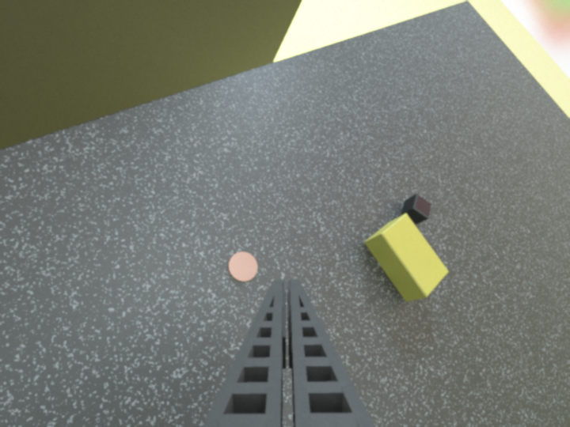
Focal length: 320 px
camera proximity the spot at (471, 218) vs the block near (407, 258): the block near (407, 258)
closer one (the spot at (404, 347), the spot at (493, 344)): the spot at (404, 347)
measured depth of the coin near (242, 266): 25 cm
